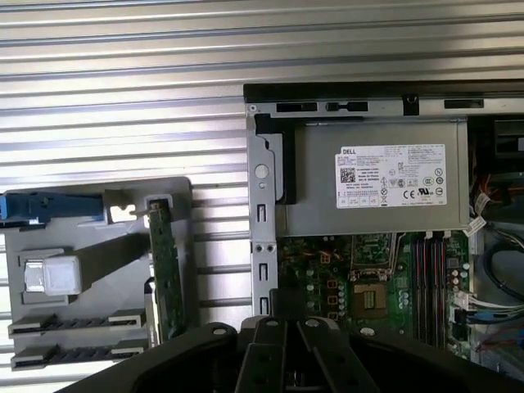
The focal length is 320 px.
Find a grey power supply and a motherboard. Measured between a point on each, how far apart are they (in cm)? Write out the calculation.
Grey power supply: pixel (368, 188), depth ≈ 22.3 cm
Motherboard: pixel (327, 286), depth ≈ 36.1 cm
Offset across the image ≈ 10.5 cm
Depth offset = 36.1 - 22.3 = 13.8 cm
Total distance = √(offset across the image² + depth offset²) = √(10.5² + 13.8²) = 17.3 cm
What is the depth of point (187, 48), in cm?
37.2
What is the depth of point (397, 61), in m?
0.372
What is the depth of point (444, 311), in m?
0.365
